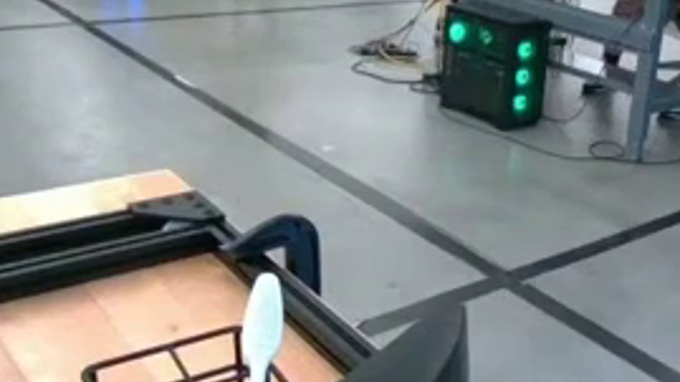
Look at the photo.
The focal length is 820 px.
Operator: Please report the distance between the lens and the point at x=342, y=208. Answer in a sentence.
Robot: I'd estimate 2.79 m.
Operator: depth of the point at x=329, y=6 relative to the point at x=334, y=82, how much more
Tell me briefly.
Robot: Around 1.39 m, I think.
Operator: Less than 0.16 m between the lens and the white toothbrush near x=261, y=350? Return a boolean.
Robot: false
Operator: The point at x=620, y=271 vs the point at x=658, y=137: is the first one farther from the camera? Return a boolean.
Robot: false
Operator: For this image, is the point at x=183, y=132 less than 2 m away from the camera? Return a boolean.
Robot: false
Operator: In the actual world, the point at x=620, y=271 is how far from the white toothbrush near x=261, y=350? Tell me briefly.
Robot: Roughly 2.25 m.
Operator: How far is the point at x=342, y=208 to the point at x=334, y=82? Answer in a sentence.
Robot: I'd say 1.42 m.
